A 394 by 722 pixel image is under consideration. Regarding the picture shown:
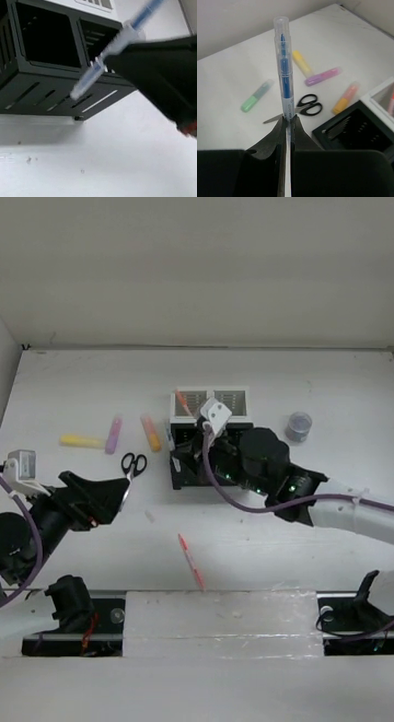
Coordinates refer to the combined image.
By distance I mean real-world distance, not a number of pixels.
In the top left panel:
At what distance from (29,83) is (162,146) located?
361 millimetres

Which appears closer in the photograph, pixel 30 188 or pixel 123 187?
pixel 30 188

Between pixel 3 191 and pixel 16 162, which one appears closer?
pixel 3 191

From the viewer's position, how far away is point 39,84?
1.309 ft

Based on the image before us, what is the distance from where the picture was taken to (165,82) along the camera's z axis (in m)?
0.279

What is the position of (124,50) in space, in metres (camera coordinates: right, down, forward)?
(0.021, -0.037, 0.276)

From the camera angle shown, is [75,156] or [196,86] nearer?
[196,86]

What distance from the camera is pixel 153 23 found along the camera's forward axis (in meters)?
0.845

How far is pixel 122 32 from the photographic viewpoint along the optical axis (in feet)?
0.866

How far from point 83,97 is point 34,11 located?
125 mm

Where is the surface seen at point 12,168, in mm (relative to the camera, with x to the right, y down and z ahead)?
(-111, 91, 456)

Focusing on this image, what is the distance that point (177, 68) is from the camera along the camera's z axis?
269 mm

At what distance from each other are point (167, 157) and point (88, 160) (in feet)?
0.647

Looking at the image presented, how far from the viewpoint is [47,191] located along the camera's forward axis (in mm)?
474

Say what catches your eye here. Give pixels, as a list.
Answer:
- black containers (45, 56)

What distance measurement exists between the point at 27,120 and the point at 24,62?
0.148m

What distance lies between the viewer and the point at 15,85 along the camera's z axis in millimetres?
388

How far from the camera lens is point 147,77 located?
28.1 cm
